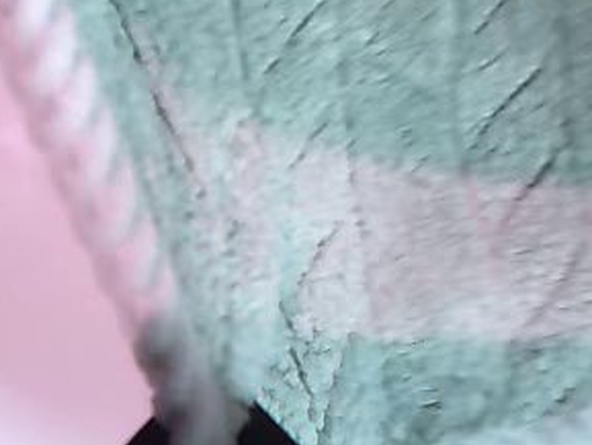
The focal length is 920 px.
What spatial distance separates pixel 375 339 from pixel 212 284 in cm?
3.0

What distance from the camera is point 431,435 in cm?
16.3

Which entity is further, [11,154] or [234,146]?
[11,154]

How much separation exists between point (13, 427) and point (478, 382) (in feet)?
0.295

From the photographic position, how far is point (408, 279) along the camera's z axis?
0.540 ft

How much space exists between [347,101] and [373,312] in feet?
0.122

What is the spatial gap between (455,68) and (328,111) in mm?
24

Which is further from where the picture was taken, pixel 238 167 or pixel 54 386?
pixel 54 386

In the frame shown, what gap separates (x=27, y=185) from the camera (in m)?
0.182

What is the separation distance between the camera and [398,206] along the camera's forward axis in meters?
0.165

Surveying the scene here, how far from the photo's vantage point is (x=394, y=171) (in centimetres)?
16.5

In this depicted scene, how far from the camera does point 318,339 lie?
16.1 cm

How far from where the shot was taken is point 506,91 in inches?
6.64

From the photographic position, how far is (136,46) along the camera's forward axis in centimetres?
15.8

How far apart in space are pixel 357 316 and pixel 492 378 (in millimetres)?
26

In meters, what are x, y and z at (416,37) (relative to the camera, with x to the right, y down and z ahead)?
(0.021, -0.033, 0.167)

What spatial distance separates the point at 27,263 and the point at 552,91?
104 millimetres

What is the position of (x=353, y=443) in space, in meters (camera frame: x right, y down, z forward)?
(0.010, 0.038, 0.160)

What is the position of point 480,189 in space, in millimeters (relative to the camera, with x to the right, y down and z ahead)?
(32, -6, 167)

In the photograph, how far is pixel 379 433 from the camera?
0.529ft
